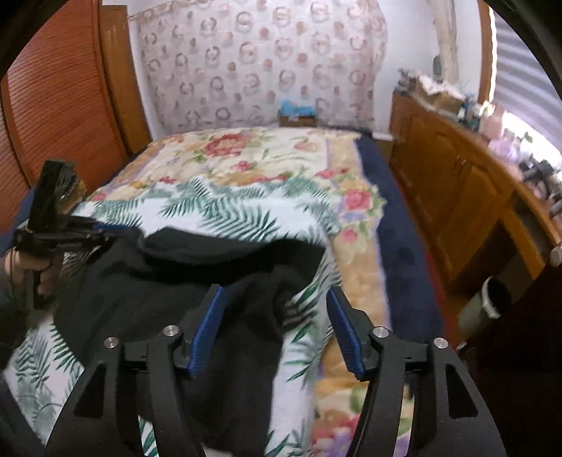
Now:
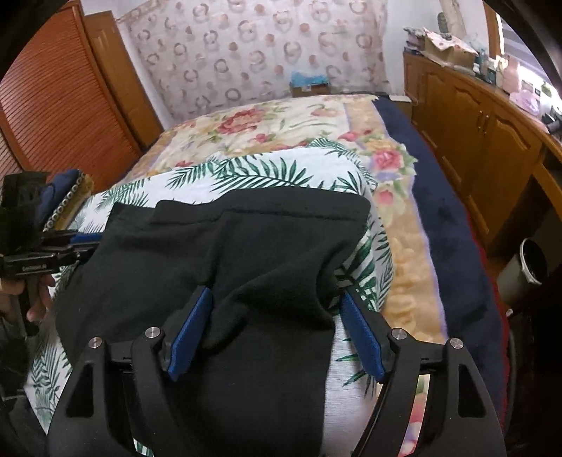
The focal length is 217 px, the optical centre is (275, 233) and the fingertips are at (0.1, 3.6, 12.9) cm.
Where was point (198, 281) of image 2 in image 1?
[183, 296]
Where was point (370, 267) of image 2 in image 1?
[313, 302]
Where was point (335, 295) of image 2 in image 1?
[286, 318]
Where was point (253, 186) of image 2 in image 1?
[233, 228]
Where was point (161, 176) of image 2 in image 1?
[154, 202]
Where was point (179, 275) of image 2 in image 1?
[167, 290]
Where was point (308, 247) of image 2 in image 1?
[270, 278]
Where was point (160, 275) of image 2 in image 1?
[151, 288]
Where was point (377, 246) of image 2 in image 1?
[328, 284]
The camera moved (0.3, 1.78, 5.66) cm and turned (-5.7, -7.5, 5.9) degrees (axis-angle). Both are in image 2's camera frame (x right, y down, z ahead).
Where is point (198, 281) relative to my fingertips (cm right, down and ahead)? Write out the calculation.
In image 1: (183, 296)
Lens distortion: too large to triangulate
Estimated depth ~ 12.3 cm
Right of the camera ~ -4.6 cm
Down from the camera ~ 2.9 cm
Offset = (right, down, depth) - fingertips = (-4.6, 2.9, 12.3) - (0.1, 3.6, 12.9) = (-4.7, -0.7, -0.6) cm
Between the fingers? maybe
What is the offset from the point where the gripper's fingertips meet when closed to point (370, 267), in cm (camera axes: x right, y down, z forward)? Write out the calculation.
In image 1: (313, 302)
Lens distortion: too large to triangulate
Estimated depth ~ 13.1 cm
Right of the camera ~ 6.2 cm
Down from the camera ~ 2.2 cm
Offset = (right, down, depth) - fingertips = (6.2, 2.2, 13.1) - (0.1, 3.6, 12.9) = (6.1, -1.4, 0.2) cm
Between the fingers? no
